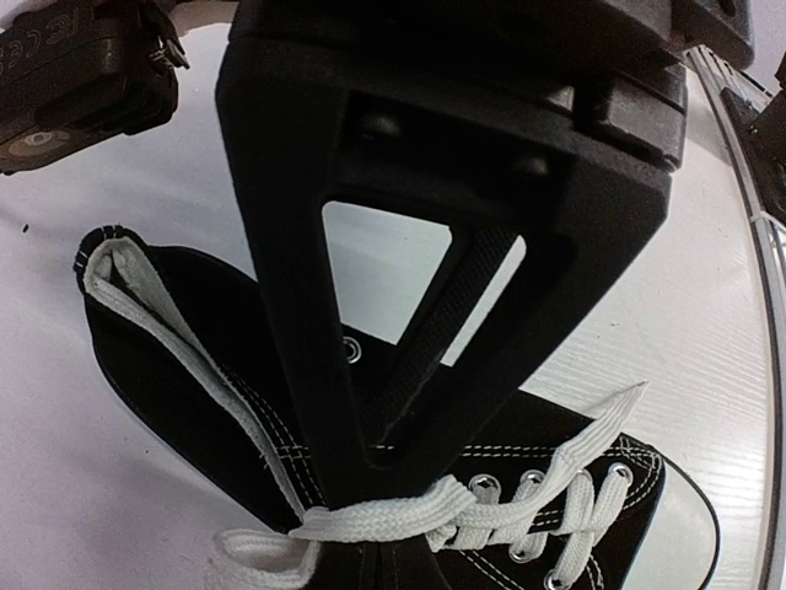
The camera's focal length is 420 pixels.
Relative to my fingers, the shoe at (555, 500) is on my right.
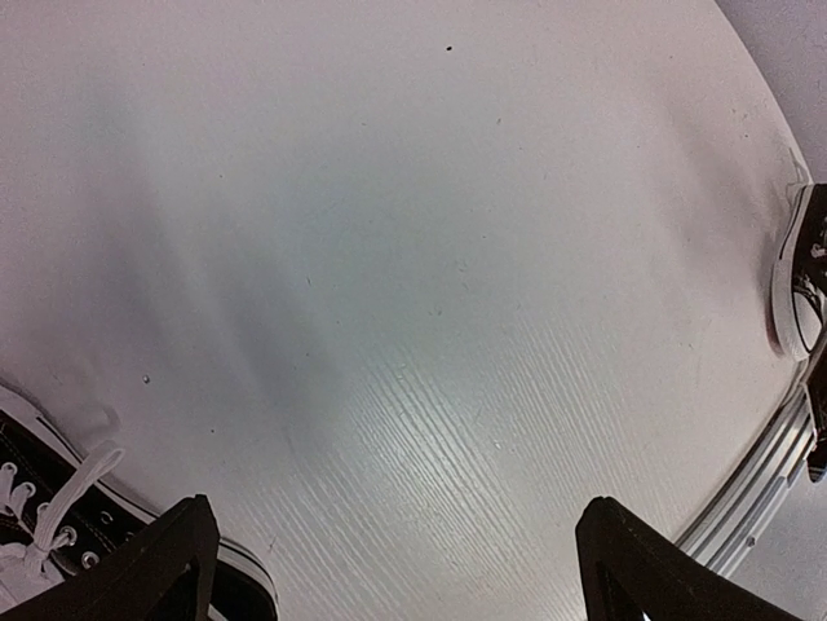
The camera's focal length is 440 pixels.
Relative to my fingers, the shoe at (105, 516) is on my left.
